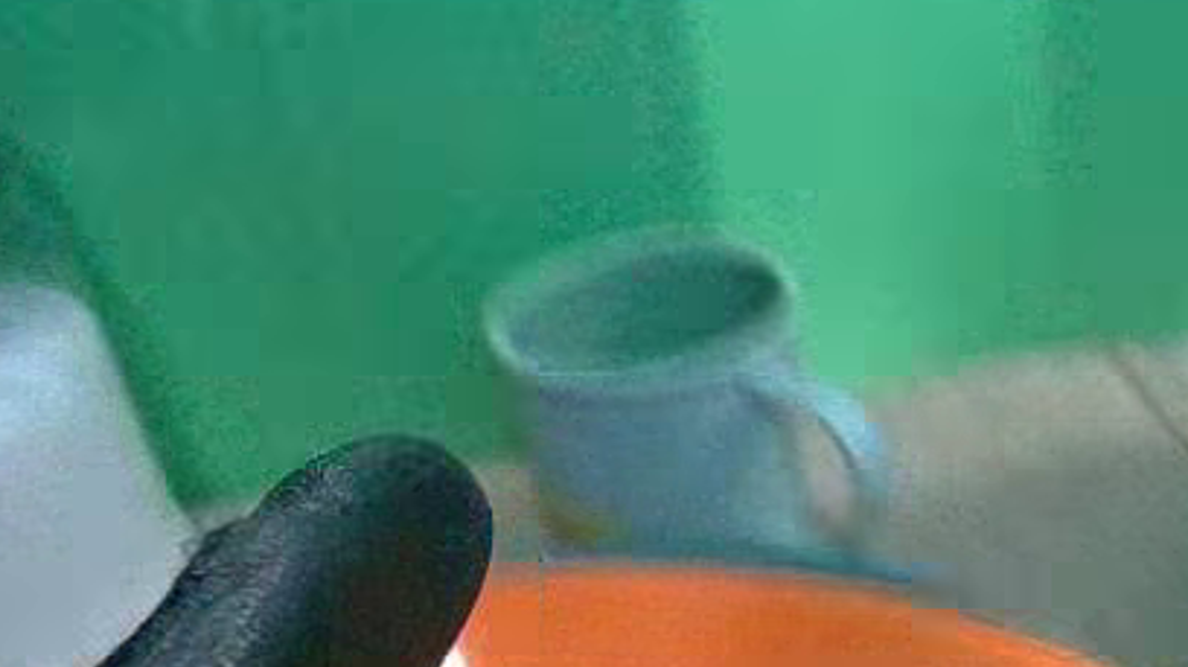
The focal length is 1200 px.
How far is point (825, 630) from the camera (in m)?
0.23
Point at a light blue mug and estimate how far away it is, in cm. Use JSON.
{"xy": [703, 400], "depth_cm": 28.7}
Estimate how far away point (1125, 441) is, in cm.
38.2
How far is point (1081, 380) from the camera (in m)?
0.41
